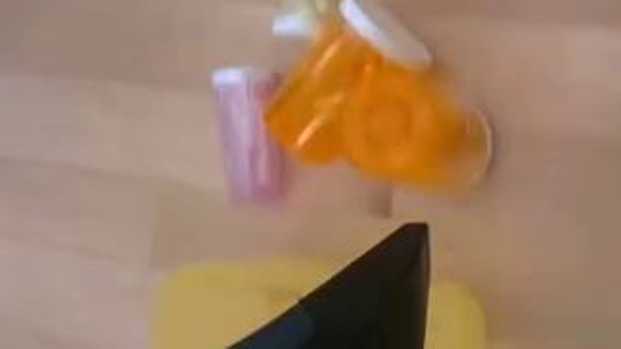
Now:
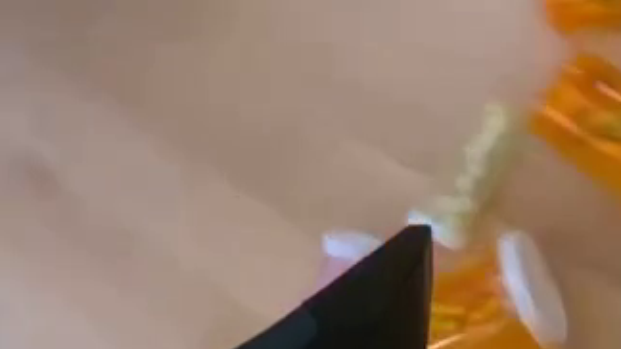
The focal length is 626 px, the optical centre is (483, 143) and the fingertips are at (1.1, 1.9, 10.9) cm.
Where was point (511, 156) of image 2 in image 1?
out of view
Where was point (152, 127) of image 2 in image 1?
[46, 69]
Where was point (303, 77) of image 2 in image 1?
out of view
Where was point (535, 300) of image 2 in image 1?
[385, 33]
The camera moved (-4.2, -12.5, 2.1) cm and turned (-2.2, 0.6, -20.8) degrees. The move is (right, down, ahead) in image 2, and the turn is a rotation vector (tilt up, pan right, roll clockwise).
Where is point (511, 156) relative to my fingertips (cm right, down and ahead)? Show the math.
In image 1: out of view, so can't triangulate
Depth by eye ≈ 26.4 cm
Right of the camera = (x - centre x) * depth / focal length = (511 - 483) * 26.4 / 626 = 1.2 cm
Down from the camera = (y - centre y) * depth / focal length = (156 - 143) * 26.4 / 626 = 0.5 cm
Offset = (right, down, depth) - fingertips = (1.2, 0.5, 26.4) - (1.1, 1.9, 10.9) = (0.1, -1.4, 15.5) cm
Is that point where the fingertips would close? no
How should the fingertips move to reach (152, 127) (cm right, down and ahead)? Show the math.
In image 1: (46, 69)
Lens distortion: small
With the camera's turn undone = (46, 69) rotated by (2.2, -0.6, 20.8) degrees = (92, -110)
Disparity in y = -110 - 127 = -237 px
Pixels from centre = -110 - 143 = -253 px
Depth = (focal length * move down - pixels from centre * move ahead) / disparity = (626 * (-12.5) - (-253) * 2.1) / (-237) = (-7825 - (-531.3)) / (-237) = -7293.7 / (-237) = 30.8 cm
Right of the camera = (x - centre x) * depth / focal length = (152 - 483) * 30.8 / 626 = -16.3 cm
Down from the camera = (y - centre y) * depth / focal length = (127 - 143) * 30.8 / 626 = -0.8 cm
Offset = (right, down, depth) - fingertips = (-16.3, -0.8, 30.8) - (1.1, 1.9, 10.9) = (-17.4, -2.7, 19.9) cm
Is that point where the fingertips would close? no
